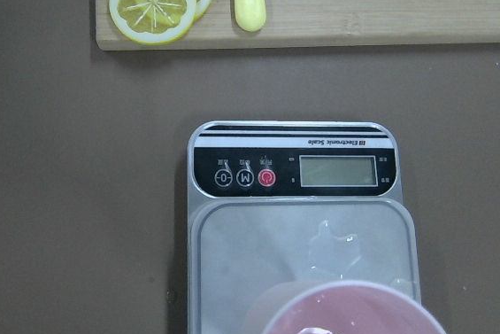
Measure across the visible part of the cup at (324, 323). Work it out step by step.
Actual span ≈ 9.4 cm
Edges: (245, 323), (438, 323)
Span in the image = 438 − 245 = 193 px
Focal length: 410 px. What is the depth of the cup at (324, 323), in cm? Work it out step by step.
Distance = focal length × actual span ÷ span in the image = 410 × 9.4 ÷ 193 = 20.0 cm
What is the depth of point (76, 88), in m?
0.293
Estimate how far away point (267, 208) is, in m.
0.258
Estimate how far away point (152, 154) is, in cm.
29.1
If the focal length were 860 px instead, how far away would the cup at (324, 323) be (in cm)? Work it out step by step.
Distance = focal length × actual span ÷ span in the image = 860 × 9.4 ÷ 193 = 41.9 cm
